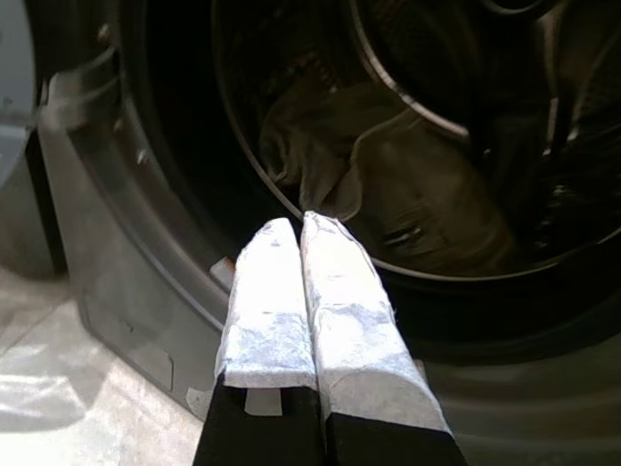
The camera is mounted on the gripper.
Q: I'd like the distance from the camera to the point at column 483, row 302. Measure in inches. No need to be exact.
A: approximately 22 inches
Q: Does the point at column 480, row 426 lie beyond 40 inches of the camera? Reply YES or NO.
A: NO
Q: Depth estimate for the point at column 442, row 156, please. Measure in inches. No need to be exact.
A: approximately 24 inches
Q: What's farther from the viewpoint: the point at column 34, row 120 or the point at column 99, row 379?
A: the point at column 99, row 379
Q: what depth is the point at column 158, row 282 at
Measure in inches. No need to be exact.
A: approximately 25 inches
Q: How far away from the viewer does the point at column 453, row 166 sit? Measure in inches. No need to be exact.
A: approximately 24 inches
